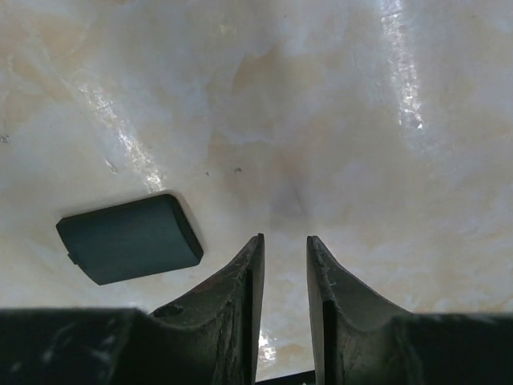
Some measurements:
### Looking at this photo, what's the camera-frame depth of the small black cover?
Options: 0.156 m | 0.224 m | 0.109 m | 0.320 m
0.156 m

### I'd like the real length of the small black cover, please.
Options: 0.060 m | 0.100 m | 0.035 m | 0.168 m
0.060 m

